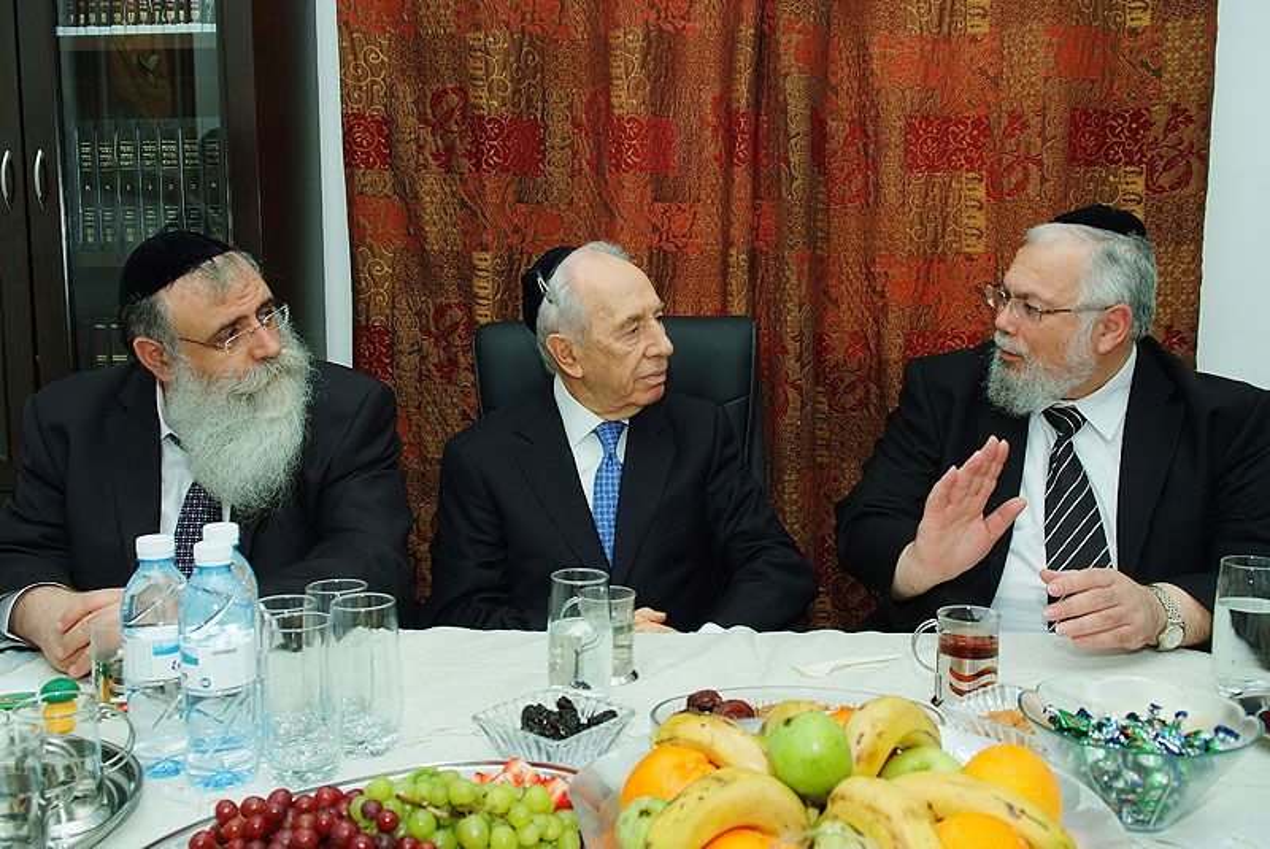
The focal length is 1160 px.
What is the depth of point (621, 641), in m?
1.24
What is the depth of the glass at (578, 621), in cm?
120.5
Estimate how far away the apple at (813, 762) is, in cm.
85.7
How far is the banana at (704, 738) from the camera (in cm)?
89.4
